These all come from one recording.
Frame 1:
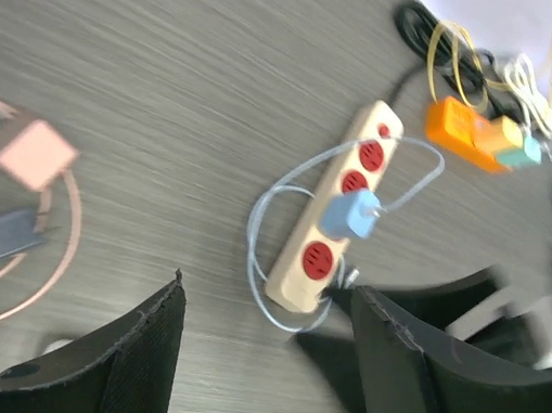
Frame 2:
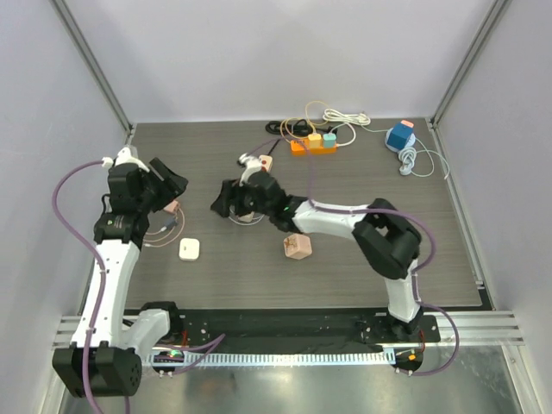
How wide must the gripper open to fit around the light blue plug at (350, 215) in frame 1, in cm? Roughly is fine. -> 5 centimetres
